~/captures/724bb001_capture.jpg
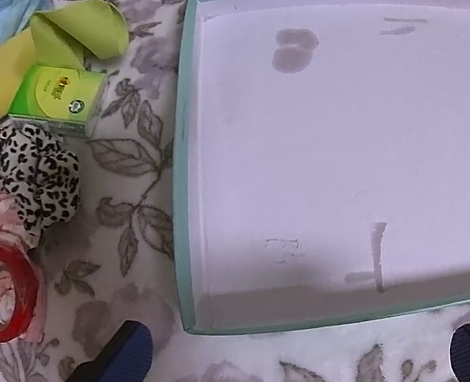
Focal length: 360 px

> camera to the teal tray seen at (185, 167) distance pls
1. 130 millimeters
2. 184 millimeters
2
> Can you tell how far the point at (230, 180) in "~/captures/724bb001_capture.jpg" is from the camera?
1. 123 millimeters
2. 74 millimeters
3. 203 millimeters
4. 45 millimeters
3
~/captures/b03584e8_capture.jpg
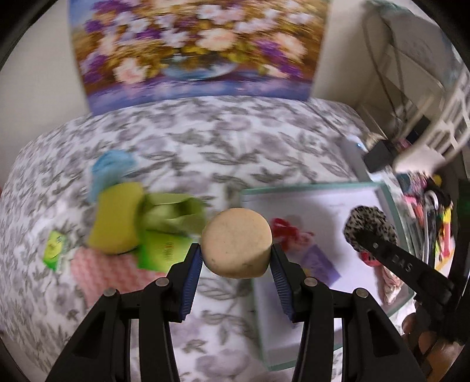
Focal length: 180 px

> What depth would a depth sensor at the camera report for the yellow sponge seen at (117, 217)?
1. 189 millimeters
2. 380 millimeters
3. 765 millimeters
1
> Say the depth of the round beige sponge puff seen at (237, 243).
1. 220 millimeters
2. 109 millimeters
2
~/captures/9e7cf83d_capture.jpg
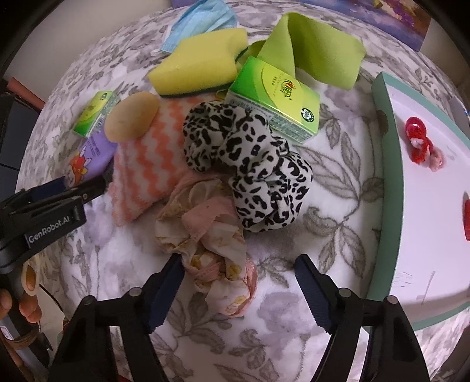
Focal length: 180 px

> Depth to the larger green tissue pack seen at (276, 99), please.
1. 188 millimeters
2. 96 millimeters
2
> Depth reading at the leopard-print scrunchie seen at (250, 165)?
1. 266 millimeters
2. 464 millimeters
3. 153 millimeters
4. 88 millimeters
4
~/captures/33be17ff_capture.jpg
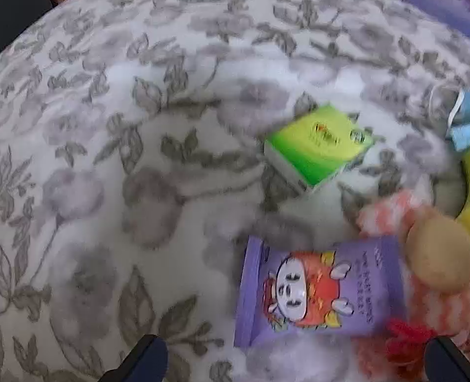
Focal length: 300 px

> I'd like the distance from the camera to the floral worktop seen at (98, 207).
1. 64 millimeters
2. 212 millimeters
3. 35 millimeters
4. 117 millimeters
2
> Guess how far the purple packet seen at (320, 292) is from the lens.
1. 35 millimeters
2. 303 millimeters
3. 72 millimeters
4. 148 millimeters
4
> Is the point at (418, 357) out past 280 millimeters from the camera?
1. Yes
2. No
2
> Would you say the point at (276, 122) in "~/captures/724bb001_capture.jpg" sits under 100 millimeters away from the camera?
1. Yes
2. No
2
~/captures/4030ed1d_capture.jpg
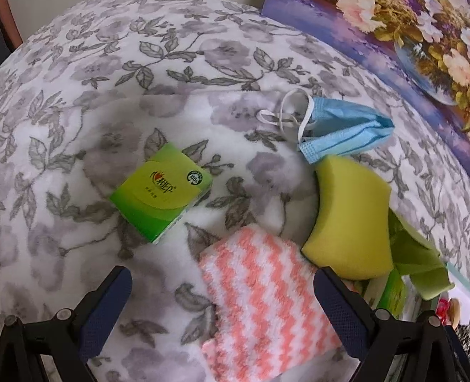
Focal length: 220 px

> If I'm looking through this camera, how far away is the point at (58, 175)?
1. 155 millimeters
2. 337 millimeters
1
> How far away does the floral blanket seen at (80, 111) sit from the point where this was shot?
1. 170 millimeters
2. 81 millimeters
1
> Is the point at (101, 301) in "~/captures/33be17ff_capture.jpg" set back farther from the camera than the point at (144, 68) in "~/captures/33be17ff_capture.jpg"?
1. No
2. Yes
1
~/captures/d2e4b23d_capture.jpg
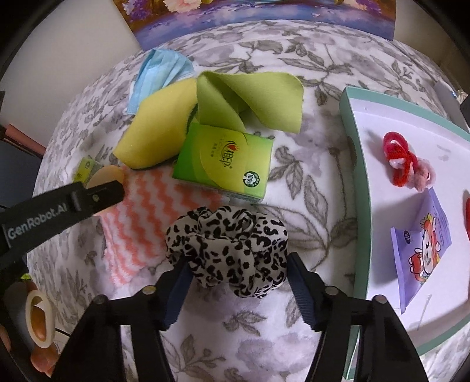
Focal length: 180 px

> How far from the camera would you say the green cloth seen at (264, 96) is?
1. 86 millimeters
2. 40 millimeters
1
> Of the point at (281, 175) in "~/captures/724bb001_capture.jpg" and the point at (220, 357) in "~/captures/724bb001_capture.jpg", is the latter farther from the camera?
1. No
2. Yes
1
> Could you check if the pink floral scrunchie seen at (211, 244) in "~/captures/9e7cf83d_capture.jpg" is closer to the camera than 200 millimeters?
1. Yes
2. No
1
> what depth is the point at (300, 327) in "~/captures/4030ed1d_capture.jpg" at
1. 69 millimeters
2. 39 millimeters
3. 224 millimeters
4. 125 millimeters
4
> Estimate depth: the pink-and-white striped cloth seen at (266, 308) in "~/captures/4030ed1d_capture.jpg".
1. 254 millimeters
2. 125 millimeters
2
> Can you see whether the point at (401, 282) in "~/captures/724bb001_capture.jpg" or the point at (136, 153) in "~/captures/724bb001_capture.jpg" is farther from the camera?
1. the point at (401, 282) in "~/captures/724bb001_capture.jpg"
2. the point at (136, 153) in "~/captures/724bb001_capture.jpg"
2
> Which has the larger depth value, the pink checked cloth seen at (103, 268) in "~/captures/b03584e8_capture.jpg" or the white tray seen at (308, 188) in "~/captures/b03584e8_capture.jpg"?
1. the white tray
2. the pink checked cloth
1
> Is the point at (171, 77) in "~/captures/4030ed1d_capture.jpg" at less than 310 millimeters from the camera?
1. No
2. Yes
2
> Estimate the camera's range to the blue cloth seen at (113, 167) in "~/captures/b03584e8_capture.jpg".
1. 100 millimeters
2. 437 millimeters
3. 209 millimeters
3
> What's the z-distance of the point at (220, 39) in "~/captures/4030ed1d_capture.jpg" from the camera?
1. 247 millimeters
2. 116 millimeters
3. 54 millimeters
1
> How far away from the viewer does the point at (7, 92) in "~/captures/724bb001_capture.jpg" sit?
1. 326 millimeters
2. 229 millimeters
2
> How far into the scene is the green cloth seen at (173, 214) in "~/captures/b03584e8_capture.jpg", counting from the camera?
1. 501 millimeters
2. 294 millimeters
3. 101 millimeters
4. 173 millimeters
4
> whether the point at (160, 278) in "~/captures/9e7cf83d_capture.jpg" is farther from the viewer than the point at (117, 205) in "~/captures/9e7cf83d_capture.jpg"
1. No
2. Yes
1
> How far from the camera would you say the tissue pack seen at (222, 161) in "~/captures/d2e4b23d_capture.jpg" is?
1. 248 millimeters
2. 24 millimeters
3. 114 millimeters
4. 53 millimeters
3
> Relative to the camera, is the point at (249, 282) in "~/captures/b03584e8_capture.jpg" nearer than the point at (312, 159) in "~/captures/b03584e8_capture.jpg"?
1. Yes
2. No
1
